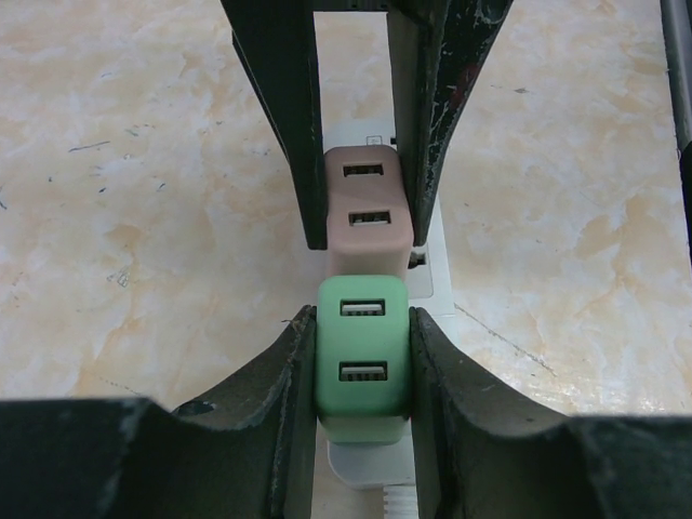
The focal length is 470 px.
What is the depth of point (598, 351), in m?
0.20
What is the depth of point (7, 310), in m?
0.23
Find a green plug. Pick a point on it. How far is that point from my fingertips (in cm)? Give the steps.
Where the fingertips would meet: at (365, 320), depth ≈ 14.9 cm
Green plug: at (361, 362), depth ≈ 12.1 cm
Forward = object depth - fingertip depth = 12.1 - 14.9 = -2.8 cm
Right of the fingertips ≈ -0.1 cm
Down from the fingertips ≈ 0.7 cm
Total distance = √(forward² + right² + down²) = √((-2.8)² + (-0.1)² + 0.7²) = 2.9 cm
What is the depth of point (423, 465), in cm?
9.7
